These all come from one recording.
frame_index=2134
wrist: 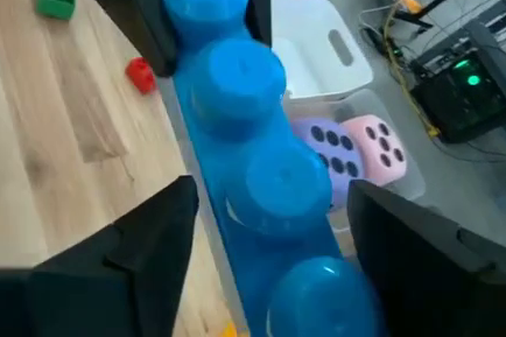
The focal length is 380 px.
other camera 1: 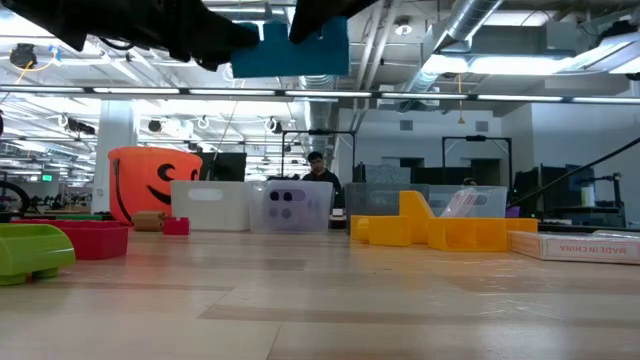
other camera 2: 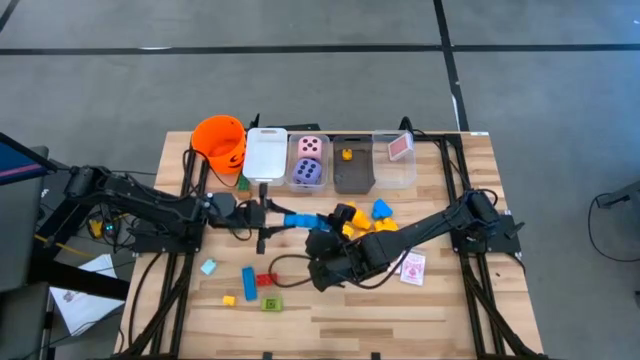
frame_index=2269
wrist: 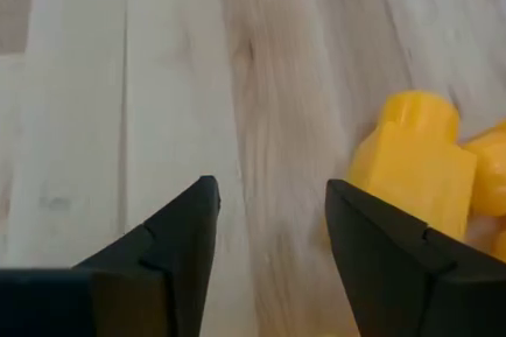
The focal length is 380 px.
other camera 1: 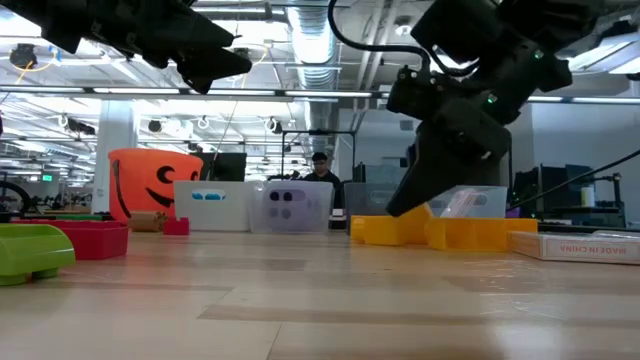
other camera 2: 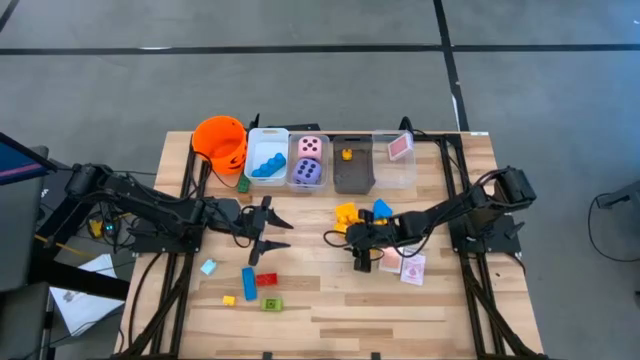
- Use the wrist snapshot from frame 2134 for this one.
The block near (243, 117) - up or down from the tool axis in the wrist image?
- Go up.
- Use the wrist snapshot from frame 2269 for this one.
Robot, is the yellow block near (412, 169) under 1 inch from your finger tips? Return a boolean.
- False
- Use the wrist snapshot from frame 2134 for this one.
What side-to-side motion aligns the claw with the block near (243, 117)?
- 0.4 inches left, approximately.
